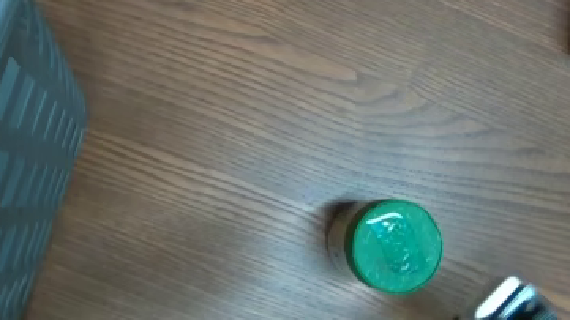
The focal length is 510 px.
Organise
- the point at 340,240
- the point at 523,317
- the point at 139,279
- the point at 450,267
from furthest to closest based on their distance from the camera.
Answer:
1. the point at 450,267
2. the point at 139,279
3. the point at 340,240
4. the point at 523,317

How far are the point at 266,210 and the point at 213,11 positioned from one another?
0.170 meters

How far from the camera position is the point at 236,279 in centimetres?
41.4

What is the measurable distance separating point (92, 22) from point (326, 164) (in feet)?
0.722

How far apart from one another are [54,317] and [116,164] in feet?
0.420

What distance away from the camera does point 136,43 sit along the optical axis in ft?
1.402

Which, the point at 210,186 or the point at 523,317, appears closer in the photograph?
the point at 523,317

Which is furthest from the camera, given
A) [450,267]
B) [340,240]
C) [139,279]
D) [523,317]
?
[450,267]

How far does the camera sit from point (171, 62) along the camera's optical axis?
0.429 m

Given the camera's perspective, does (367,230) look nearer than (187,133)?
Yes

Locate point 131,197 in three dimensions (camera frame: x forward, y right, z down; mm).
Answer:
(413, -122, 31)

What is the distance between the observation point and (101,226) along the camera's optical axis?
0.407m

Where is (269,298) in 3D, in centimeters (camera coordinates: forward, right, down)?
(41.5, -1.3, 11.4)

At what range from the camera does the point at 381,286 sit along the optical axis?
0.343 meters

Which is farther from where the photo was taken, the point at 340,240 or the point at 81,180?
the point at 81,180

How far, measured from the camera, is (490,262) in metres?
0.441

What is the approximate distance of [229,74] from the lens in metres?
0.433

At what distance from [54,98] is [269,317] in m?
0.236

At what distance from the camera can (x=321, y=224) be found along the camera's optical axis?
1.402 ft

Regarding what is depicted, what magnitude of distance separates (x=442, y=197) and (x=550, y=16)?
0.200m

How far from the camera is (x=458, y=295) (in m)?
0.434

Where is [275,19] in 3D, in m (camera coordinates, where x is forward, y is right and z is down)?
(0.443, -0.007, -0.117)

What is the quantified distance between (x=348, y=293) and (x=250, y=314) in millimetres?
83
